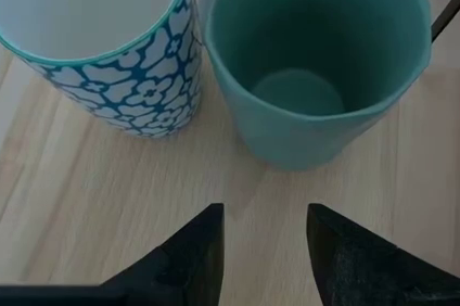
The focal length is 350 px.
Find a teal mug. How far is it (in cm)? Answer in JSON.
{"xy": [317, 61], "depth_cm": 22.7}
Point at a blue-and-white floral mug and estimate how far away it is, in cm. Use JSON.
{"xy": [91, 29], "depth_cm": 14.4}
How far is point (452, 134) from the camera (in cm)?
27.1
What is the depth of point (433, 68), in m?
0.288
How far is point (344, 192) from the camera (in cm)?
26.1
